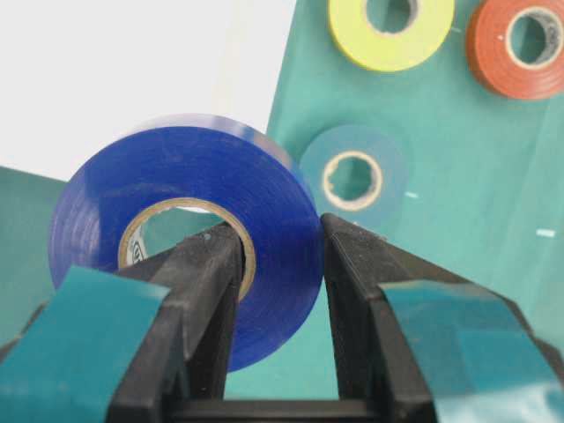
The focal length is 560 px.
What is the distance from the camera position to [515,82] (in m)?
0.353

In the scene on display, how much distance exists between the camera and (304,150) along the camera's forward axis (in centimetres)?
37.6

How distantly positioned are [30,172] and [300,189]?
0.885 feet

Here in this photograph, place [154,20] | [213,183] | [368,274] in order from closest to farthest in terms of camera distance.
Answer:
1. [368,274]
2. [213,183]
3. [154,20]

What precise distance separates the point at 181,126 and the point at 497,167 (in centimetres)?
30.0

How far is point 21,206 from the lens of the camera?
1.251ft

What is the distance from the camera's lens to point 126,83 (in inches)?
14.49

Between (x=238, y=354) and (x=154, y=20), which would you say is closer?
(x=238, y=354)

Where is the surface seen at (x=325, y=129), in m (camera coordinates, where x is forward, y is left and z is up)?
(0.374, -0.036, 0.053)

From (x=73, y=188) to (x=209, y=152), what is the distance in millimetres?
37

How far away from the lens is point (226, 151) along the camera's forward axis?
0.459 feet

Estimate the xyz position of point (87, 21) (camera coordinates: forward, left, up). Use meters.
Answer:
(0.361, 0.119, 0.120)

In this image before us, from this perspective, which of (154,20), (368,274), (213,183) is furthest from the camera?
(154,20)

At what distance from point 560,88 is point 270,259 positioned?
0.939ft

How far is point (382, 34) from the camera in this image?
0.346 m

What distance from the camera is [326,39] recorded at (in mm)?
364

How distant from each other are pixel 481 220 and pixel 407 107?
0.094 m

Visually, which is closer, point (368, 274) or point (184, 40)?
point (368, 274)

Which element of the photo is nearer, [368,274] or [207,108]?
[368,274]

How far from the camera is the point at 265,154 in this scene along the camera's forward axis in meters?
0.140

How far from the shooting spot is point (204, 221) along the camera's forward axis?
15.27 inches

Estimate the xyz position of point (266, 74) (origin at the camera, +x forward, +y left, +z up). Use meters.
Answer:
(0.366, 0.004, 0.087)
